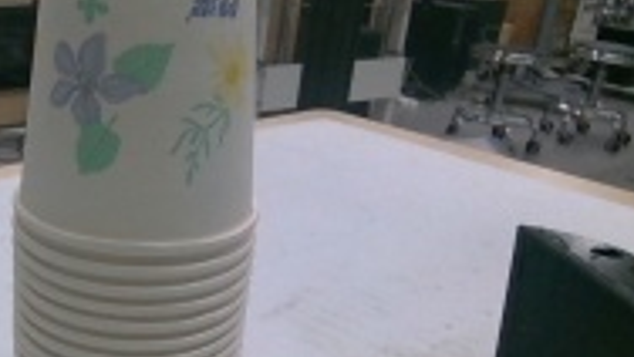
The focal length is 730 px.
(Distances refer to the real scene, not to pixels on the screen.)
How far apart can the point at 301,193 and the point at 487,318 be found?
0.615 ft

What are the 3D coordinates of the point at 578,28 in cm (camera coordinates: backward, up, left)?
(-445.6, 79.5, -137.5)

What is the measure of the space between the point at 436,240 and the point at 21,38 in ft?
8.69

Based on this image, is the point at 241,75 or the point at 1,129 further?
the point at 1,129

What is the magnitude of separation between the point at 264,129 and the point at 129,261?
0.53 metres

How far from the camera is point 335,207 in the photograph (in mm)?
530

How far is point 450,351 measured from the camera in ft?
1.18

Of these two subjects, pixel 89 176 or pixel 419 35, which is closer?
pixel 89 176

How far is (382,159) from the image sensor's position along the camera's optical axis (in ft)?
2.16

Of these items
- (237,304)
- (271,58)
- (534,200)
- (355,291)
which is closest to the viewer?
(237,304)

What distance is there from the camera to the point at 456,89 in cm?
400.8

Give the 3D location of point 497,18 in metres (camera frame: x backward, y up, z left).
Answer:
(-4.033, 0.787, -0.868)

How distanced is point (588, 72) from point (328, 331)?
4201 millimetres

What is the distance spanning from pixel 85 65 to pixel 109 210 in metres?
0.04

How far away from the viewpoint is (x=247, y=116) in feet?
0.65

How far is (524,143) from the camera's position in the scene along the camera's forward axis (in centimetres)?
342.7

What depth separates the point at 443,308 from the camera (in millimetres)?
403

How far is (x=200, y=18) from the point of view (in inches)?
6.91

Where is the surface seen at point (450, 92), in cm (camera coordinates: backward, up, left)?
(-400.1, 42.4, -64.6)

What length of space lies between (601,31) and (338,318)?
4.42 metres

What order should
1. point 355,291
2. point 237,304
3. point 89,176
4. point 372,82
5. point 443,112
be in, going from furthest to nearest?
1. point 443,112
2. point 372,82
3. point 355,291
4. point 237,304
5. point 89,176

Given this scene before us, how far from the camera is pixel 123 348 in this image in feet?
0.62
